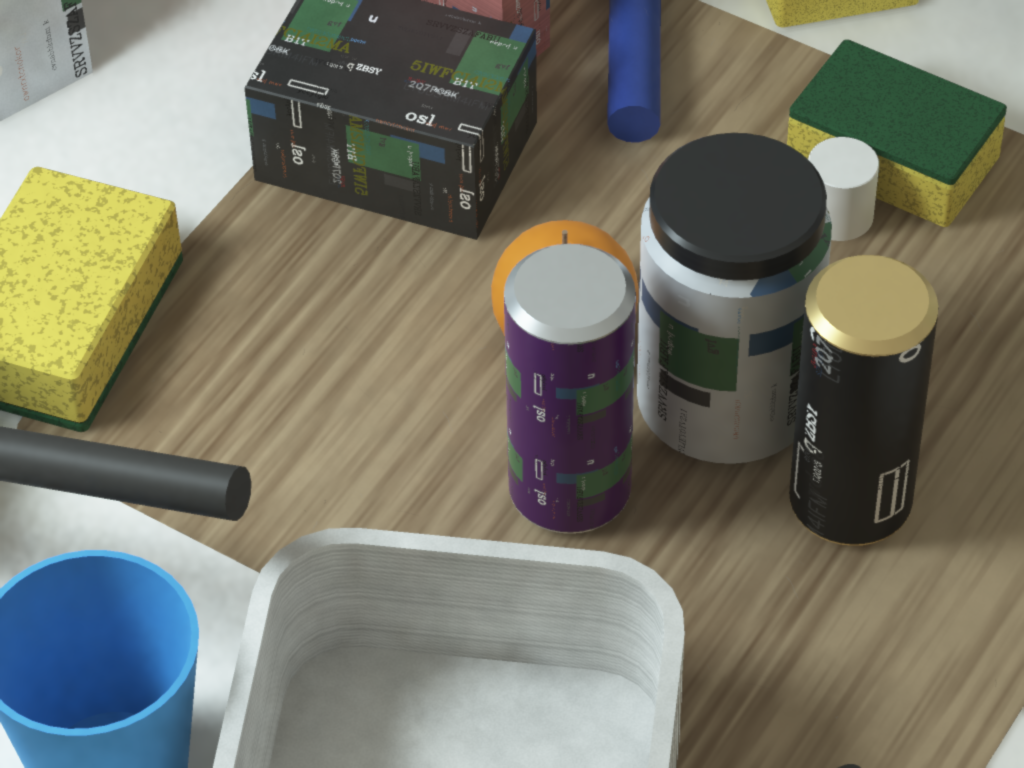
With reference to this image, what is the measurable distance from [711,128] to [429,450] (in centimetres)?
23.4

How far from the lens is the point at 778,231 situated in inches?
51.68

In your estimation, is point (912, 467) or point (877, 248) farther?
point (877, 248)

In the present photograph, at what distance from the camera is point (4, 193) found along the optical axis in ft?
4.98

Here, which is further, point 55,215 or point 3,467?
point 55,215

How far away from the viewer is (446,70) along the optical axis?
1476 millimetres

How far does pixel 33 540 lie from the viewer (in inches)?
54.67

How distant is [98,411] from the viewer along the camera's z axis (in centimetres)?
143.1

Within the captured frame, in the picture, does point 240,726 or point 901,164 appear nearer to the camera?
point 240,726

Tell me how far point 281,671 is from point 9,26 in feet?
1.22

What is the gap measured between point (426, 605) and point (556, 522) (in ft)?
0.28

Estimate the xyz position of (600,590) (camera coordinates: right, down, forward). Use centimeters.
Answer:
(3.5, 8.3, 129.3)

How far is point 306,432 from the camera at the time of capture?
1423mm

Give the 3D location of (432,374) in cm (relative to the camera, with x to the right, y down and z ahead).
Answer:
(-3.6, -0.4, 144.3)

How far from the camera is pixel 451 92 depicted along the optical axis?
4.812 ft

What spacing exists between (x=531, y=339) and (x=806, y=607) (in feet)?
0.58

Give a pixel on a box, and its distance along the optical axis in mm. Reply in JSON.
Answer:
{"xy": [394, 108], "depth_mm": 1461}

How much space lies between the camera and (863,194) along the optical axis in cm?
146.9
